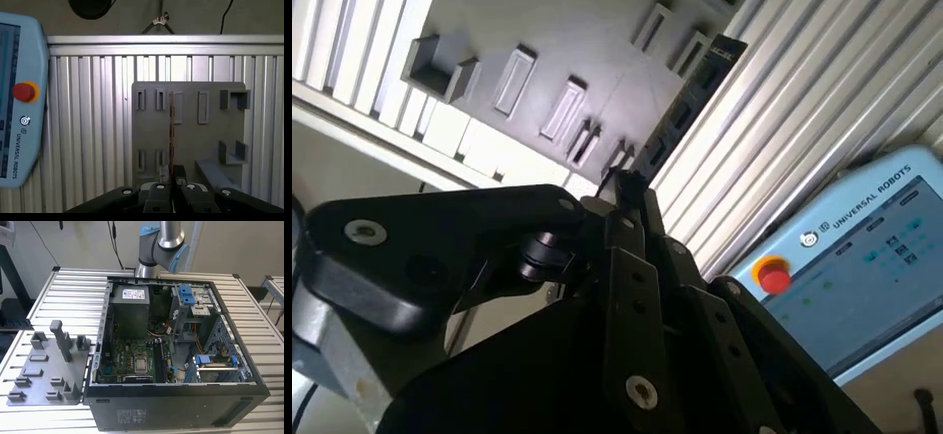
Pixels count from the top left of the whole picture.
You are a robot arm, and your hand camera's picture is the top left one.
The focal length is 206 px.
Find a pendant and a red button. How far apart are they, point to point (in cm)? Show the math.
Pendant: at (8, 101), depth ≈ 34.2 cm
Red button: at (25, 91), depth ≈ 32.0 cm
Gap across the image ≈ 4.6 cm
Depth gap = 34.2 - 32.0 = 2.2 cm
Distance = √(gap across the image² + depth gap²) = √(4.6² + 2.2²) = 5.1 cm
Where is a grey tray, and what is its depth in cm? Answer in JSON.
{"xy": [195, 138], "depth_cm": 37.5}
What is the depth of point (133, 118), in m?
0.369
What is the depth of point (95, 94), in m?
0.374
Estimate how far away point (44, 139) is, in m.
0.377
